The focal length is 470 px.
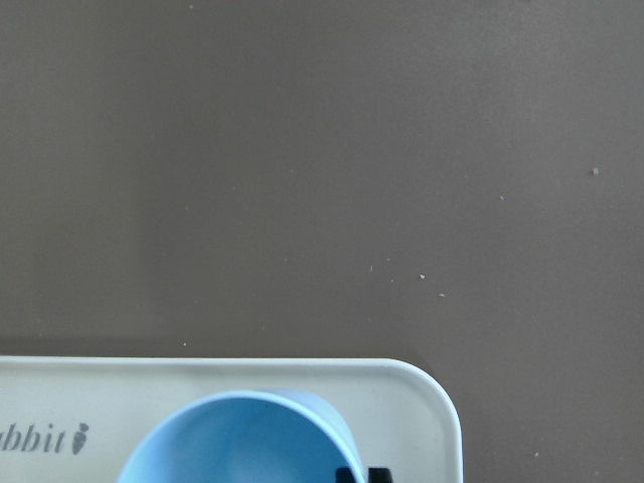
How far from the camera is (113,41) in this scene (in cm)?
26.0

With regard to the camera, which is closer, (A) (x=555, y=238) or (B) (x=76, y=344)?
(A) (x=555, y=238)

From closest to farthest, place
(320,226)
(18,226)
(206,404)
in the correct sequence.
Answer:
(206,404), (320,226), (18,226)

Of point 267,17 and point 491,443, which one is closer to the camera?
point 491,443

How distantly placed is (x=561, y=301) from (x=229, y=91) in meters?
0.198

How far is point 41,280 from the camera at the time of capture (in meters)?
0.257

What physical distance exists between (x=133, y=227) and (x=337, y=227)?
11.1cm

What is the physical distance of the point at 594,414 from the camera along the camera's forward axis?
21.6cm

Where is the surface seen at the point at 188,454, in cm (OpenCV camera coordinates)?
(-5.9, 9.4, 20.4)

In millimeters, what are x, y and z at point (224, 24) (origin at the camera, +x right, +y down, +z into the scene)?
(-53, -117, 252)

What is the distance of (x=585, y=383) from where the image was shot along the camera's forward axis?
21.8cm

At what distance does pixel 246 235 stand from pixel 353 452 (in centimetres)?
11.8

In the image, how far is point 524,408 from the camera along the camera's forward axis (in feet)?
0.723

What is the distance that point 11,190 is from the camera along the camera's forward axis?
26.3 cm

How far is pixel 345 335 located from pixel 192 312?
0.081 meters

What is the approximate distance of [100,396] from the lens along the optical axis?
24.6 cm

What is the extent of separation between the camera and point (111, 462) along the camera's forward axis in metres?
0.244

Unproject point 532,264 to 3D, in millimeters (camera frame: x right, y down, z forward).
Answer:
(101, 12, 224)

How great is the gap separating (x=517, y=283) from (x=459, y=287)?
0.027m

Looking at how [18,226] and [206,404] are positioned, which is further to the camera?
[18,226]

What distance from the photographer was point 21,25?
0.268 meters

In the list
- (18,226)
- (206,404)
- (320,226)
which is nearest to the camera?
(206,404)

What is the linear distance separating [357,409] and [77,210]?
0.184 m
